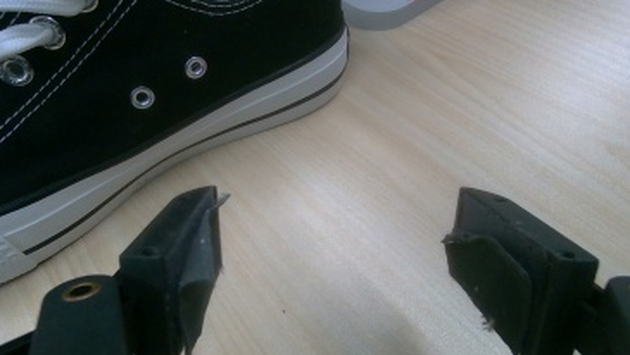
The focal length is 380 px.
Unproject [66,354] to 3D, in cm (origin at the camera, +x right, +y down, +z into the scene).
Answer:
(-3.3, 2.3, 4.8)

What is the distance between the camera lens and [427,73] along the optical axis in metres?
0.21

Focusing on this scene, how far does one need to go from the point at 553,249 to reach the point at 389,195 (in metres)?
0.10

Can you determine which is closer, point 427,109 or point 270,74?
point 270,74

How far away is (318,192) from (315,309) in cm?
5.1

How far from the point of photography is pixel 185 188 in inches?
6.65

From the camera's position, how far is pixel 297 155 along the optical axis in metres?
0.18

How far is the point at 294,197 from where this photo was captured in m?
0.17

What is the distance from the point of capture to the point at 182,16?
5.06 inches

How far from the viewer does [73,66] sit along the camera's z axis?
11.9cm

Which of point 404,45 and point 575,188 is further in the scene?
point 404,45

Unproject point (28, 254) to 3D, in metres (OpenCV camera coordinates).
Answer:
(-0.108, 0.029, 0.136)

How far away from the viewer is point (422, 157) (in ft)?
0.57

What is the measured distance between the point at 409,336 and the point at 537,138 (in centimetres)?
11.3

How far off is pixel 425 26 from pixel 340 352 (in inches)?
7.56

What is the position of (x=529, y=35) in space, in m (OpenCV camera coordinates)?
(0.124, -0.083, 0.223)

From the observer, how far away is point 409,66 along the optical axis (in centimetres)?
21.1

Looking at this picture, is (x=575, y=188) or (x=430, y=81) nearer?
(x=575, y=188)

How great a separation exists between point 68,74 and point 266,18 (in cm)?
7.5

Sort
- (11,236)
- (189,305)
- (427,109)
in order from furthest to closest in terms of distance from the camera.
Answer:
(427,109)
(11,236)
(189,305)

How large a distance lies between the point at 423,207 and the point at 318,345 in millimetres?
71

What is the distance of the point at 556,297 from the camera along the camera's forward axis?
6.7cm

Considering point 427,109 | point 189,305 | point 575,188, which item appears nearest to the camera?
point 189,305
